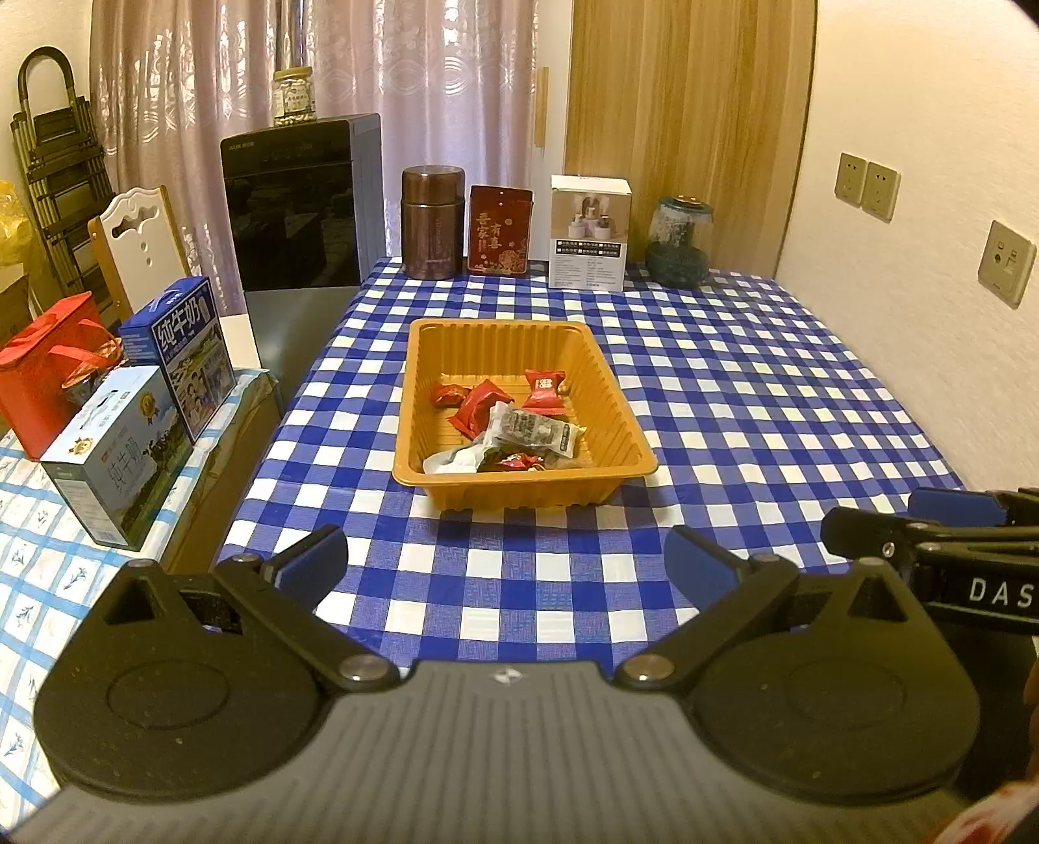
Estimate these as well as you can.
How far into the scene is the orange tray, counting from the camera?
49 centimetres
What's the z-distance of the white box from the camera?
76 centimetres
Compute the depth of the red tin in camera coordinates.
80 centimetres
Range to the table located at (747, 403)?
57 centimetres
depth of the brown canister
78 centimetres
